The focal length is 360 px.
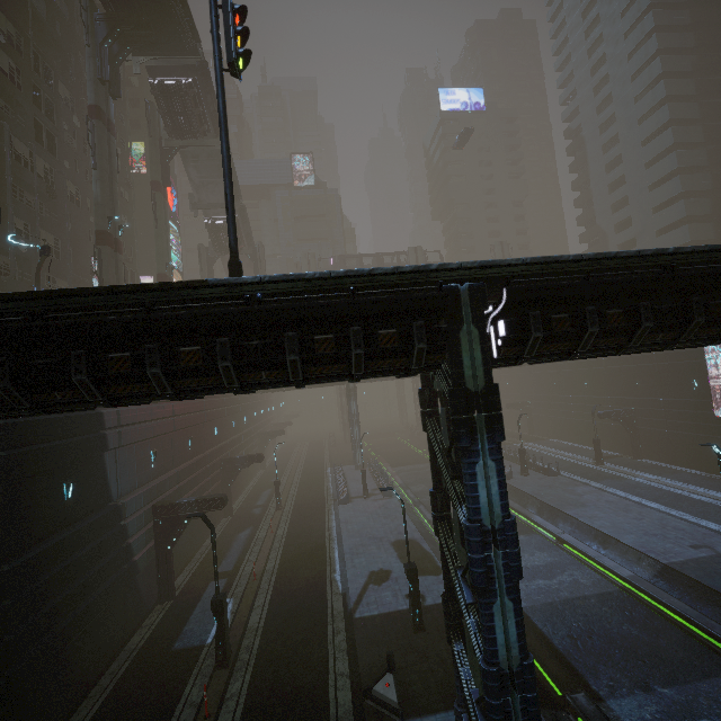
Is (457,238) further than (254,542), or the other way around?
(457,238)

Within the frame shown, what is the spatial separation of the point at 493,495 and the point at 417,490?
97.5 feet

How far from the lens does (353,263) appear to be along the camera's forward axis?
2822 inches

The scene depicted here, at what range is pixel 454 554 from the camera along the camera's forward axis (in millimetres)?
9695

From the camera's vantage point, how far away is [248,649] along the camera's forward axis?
14.3 metres

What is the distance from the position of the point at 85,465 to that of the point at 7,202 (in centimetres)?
2246

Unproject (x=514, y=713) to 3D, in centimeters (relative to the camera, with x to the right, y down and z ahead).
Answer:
(337, 775, 791)

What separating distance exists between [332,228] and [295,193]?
9716mm

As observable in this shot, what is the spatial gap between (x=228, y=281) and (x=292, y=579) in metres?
18.4

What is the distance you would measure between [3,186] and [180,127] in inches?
572

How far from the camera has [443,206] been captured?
76688 millimetres

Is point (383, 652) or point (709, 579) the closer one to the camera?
point (383, 652)

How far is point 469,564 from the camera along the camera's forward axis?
26.0ft

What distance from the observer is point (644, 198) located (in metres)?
47.2

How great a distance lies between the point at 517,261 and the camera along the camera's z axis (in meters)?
7.00

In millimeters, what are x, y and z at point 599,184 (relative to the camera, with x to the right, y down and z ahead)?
(35984, -26501, 54188)

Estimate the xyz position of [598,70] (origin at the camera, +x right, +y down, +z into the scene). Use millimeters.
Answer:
(34658, -42196, 52438)

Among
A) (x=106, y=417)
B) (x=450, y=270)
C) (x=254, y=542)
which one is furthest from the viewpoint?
(x=254, y=542)

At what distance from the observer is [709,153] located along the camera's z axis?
142 ft

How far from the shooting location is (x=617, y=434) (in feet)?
124

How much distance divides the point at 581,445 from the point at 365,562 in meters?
34.6

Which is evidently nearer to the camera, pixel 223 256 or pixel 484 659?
pixel 484 659

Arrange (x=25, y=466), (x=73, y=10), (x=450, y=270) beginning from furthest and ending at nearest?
(x=73, y=10) → (x=25, y=466) → (x=450, y=270)
